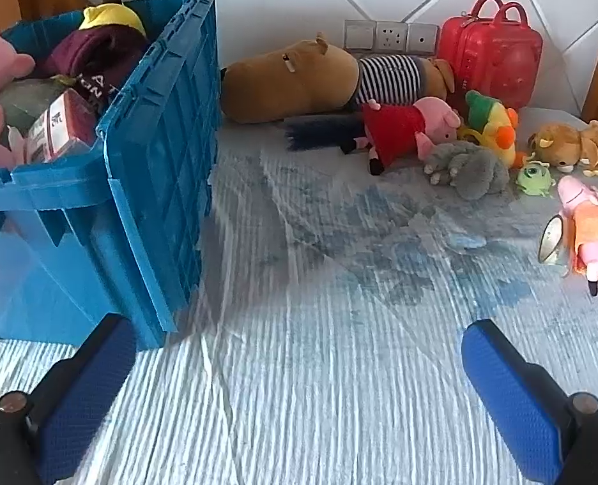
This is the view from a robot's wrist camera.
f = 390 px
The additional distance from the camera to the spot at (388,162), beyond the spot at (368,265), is 15 cm.
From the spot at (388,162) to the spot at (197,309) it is 42 cm.
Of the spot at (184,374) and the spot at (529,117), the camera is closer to the spot at (184,374).
